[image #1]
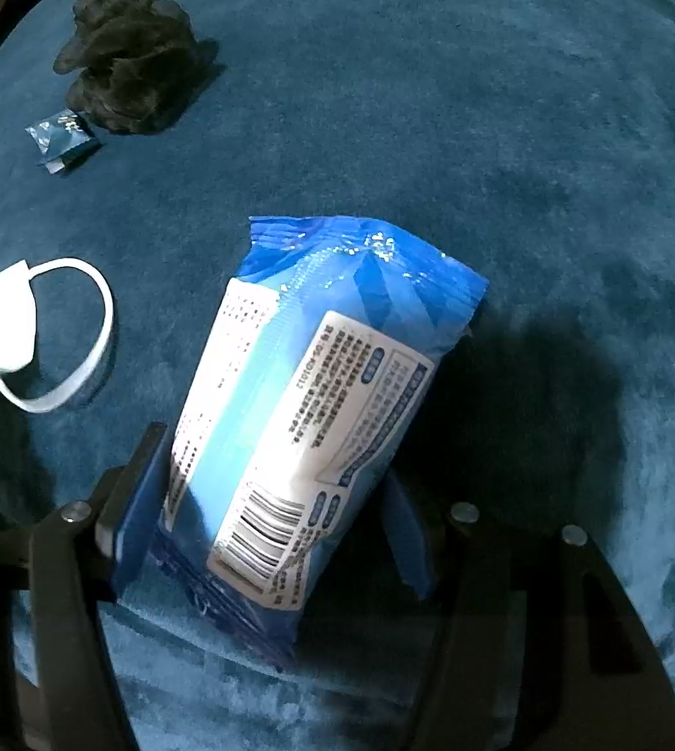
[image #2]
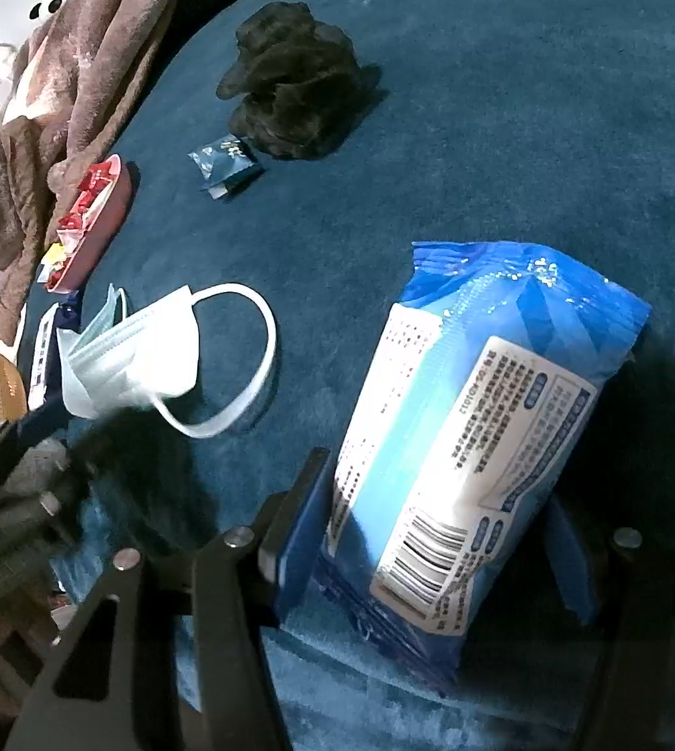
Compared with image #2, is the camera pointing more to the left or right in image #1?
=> right
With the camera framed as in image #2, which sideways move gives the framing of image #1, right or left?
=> right
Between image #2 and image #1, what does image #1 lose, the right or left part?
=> left
